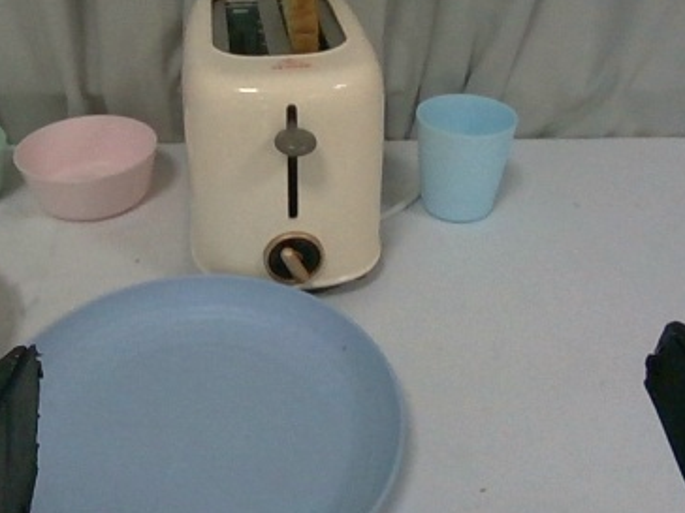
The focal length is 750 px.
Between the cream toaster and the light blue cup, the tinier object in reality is the light blue cup.
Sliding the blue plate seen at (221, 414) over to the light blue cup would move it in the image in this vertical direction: up.
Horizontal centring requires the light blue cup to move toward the left.
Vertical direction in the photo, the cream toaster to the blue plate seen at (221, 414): down.
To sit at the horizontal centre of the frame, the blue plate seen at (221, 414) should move right.
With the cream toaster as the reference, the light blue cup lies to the right in the picture.
